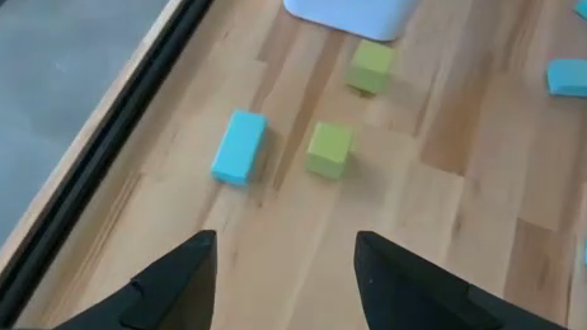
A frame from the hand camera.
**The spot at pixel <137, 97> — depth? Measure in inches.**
13

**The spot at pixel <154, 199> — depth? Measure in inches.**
12

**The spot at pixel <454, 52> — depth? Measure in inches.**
15

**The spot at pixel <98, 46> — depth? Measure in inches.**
59

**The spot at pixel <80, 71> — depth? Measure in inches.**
57

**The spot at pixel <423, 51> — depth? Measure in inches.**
15

